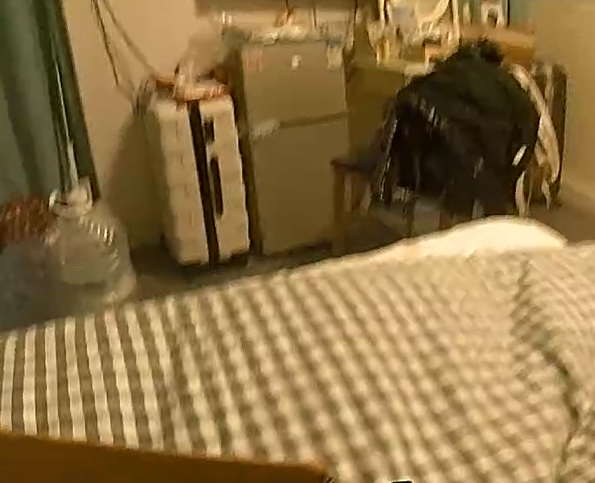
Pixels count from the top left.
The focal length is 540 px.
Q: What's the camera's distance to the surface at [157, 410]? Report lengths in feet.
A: Approximately 1.2 feet.
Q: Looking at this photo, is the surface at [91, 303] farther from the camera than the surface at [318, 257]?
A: No.
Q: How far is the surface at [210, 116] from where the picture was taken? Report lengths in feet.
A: Approximately 5.7 feet.
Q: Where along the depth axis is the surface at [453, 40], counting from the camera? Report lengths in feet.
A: Approximately 7.4 feet.
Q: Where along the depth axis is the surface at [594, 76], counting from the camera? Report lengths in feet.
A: Approximately 7.5 feet.
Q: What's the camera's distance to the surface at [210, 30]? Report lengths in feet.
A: Approximately 6.7 feet.
